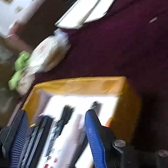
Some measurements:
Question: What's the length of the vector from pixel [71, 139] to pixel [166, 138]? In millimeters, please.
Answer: 108 mm

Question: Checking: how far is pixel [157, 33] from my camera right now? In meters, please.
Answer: 0.195 m

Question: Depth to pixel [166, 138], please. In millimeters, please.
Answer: 121 mm

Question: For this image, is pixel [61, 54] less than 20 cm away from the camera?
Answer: No

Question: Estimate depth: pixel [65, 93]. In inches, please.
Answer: 10.5 in

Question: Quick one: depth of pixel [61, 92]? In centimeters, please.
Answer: 27.1 cm

